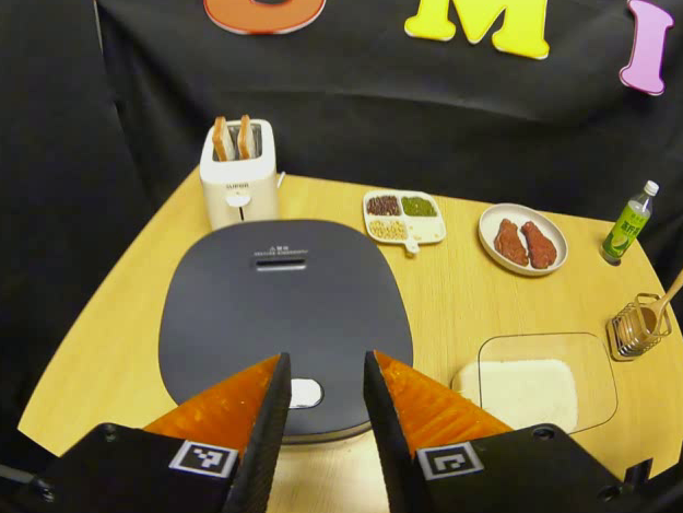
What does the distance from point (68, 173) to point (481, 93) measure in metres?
0.993

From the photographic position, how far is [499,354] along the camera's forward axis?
41.3 centimetres

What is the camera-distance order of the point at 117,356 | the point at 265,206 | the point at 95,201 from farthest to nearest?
the point at 95,201, the point at 265,206, the point at 117,356

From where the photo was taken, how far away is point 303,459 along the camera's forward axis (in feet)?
1.083

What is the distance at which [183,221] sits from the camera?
0.628 meters

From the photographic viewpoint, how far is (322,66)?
0.632 meters

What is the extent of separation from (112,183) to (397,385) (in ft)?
3.065

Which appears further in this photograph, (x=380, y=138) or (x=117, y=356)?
(x=380, y=138)

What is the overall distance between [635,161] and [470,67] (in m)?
0.541

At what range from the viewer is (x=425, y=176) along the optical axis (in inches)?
32.09

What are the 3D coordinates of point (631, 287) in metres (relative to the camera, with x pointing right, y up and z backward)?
(0.568, -0.097, -0.513)

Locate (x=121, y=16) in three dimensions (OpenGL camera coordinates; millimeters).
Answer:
(-514, 593, -490)

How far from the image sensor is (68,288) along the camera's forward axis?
0.732 m

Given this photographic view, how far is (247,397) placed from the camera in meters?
0.111

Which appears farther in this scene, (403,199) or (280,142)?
(280,142)

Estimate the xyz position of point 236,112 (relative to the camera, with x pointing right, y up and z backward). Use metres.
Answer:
(-0.245, 0.371, -0.712)

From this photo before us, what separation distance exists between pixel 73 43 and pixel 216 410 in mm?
870

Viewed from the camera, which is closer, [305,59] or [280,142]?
[305,59]

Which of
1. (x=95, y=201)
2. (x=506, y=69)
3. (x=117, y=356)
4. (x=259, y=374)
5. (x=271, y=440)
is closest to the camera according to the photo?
(x=271, y=440)

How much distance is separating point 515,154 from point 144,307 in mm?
869

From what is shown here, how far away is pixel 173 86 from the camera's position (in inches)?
26.20

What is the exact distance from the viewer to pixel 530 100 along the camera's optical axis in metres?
0.641

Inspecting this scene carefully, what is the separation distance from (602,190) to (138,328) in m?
1.092
